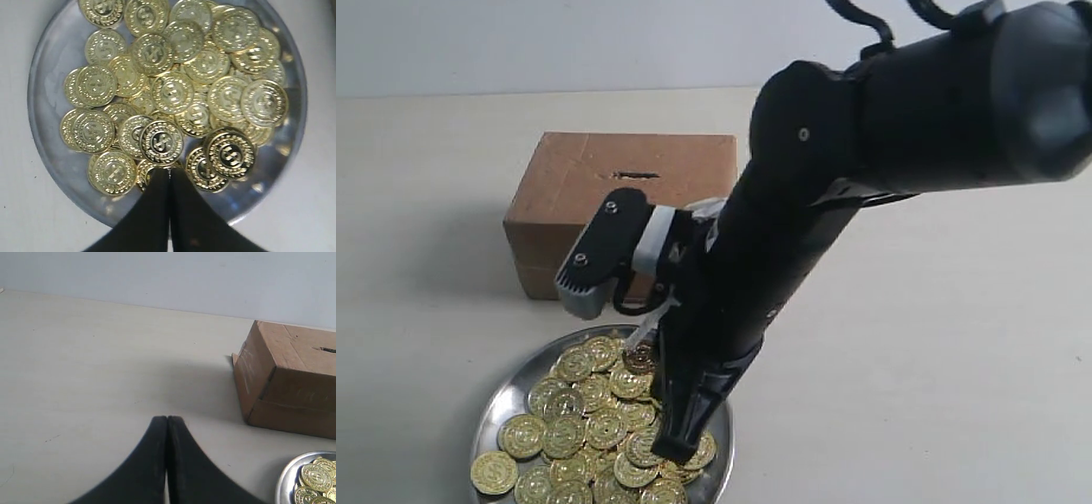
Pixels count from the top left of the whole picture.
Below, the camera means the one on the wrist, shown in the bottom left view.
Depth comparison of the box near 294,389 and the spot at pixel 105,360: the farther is the spot at pixel 105,360.
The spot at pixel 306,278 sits 63 cm from the camera.
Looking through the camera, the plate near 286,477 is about 29 cm away.
